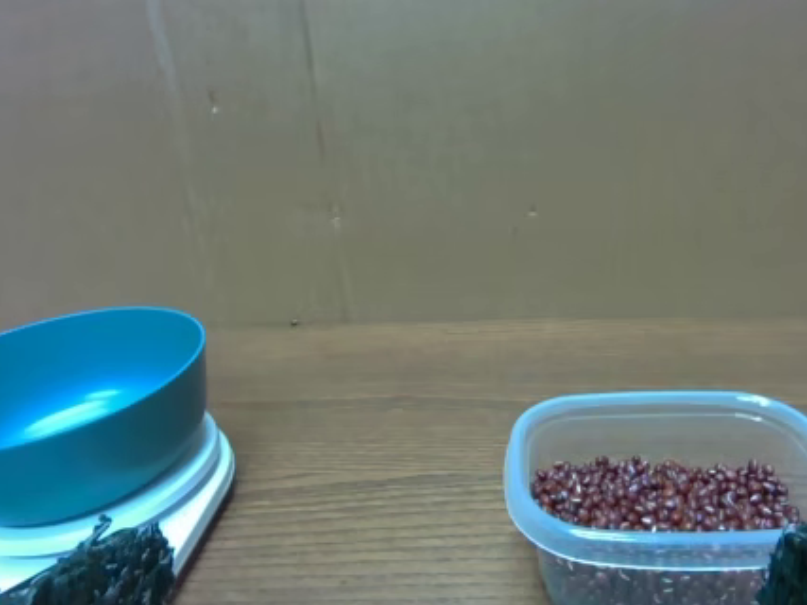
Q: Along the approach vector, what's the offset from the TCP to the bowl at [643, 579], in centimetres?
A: 12.4 centimetres
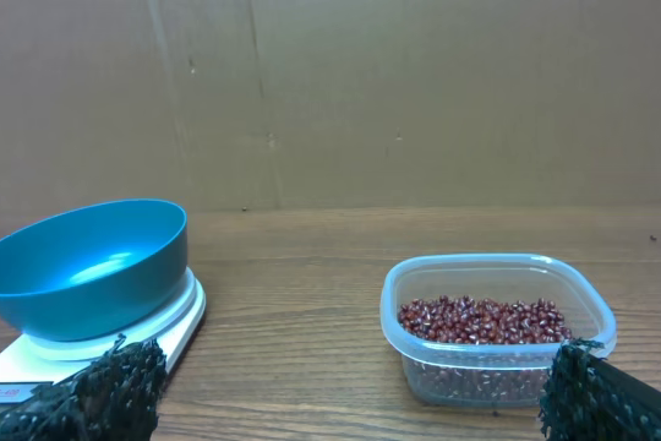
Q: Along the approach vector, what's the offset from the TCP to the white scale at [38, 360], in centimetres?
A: 17.6 centimetres
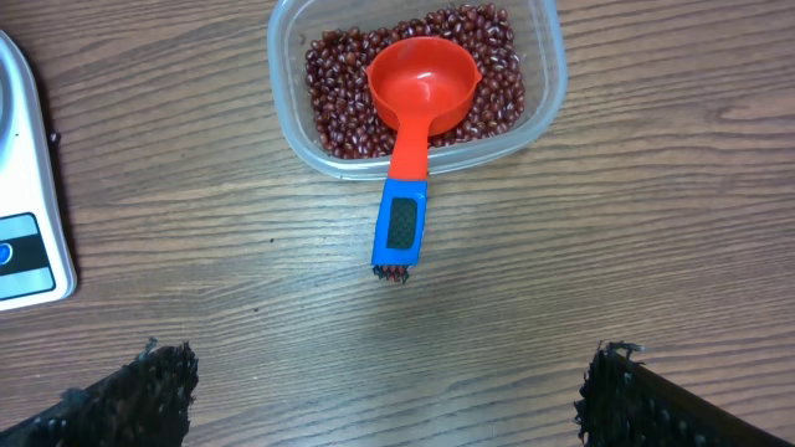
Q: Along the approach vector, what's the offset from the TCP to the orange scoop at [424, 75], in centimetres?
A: 20.8 centimetres
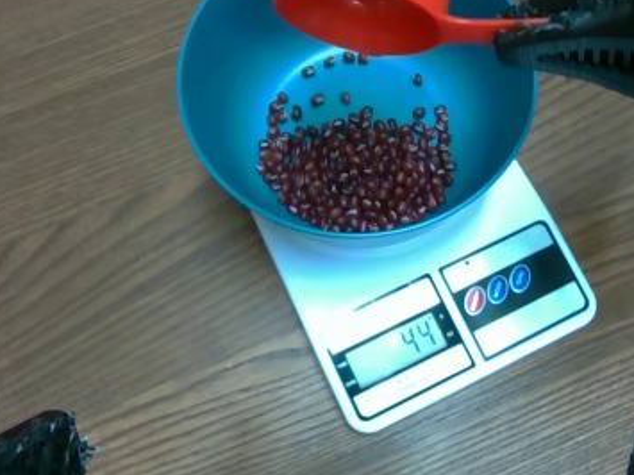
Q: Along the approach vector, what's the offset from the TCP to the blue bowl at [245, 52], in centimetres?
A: 25.7 centimetres
